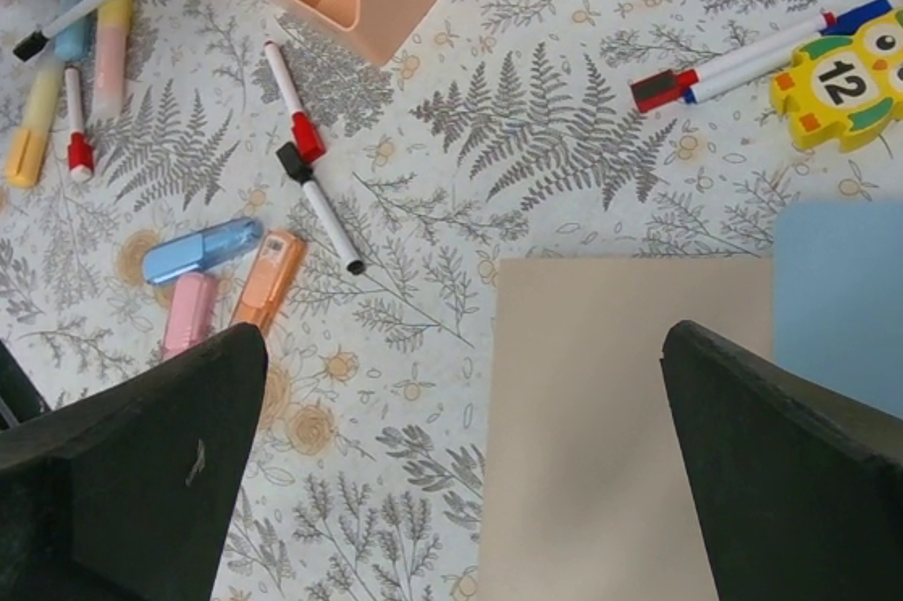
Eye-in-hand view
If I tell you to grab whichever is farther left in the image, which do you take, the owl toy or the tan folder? the tan folder
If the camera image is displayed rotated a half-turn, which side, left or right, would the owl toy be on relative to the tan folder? left
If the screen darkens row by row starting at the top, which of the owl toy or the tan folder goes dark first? the owl toy
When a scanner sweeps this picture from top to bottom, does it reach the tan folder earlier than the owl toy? no
